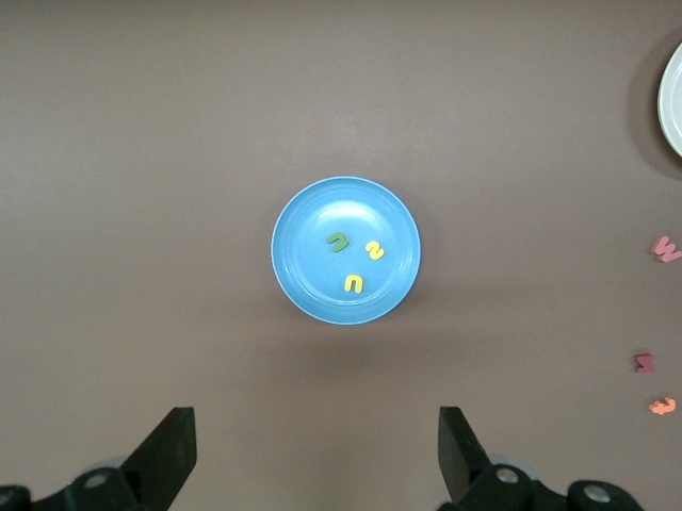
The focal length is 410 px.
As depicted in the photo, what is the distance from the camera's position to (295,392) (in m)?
0.599

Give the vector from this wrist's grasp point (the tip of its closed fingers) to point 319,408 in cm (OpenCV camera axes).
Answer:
(-2.6, 15.4, 43.6)

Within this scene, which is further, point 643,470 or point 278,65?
point 643,470

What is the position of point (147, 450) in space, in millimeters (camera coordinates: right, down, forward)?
(-57, 55, 118)

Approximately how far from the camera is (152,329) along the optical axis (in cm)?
60.1

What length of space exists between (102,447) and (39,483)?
4.89 inches

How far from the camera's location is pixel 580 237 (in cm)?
54.8

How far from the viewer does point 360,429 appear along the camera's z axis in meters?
0.601

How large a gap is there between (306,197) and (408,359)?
0.874ft

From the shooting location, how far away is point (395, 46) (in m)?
0.529

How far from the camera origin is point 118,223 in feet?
1.911

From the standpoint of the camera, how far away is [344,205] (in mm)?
555

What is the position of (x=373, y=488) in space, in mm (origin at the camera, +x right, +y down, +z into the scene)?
(44, 340, 612)

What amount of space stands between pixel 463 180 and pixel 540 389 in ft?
1.026

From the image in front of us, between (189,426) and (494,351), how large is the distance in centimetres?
51.0

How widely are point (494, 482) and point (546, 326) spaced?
524 millimetres

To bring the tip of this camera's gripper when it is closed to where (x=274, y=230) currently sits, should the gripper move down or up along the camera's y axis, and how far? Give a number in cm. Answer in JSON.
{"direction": "up", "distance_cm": 10.1}

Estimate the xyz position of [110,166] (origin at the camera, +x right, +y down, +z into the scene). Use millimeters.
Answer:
(-327, -131, 572)

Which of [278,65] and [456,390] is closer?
[278,65]

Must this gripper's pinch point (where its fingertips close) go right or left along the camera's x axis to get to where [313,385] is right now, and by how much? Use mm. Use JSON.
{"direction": "left", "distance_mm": 34}

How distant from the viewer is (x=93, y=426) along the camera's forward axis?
62.7 cm

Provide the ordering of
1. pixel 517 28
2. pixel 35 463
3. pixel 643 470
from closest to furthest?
pixel 517 28, pixel 643 470, pixel 35 463

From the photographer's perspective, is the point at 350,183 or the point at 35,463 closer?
the point at 350,183

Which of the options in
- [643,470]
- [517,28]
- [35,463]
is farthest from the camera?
[35,463]

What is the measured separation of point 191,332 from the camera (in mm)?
597

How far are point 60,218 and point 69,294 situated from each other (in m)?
0.111

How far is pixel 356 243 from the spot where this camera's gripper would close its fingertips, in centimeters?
40.6
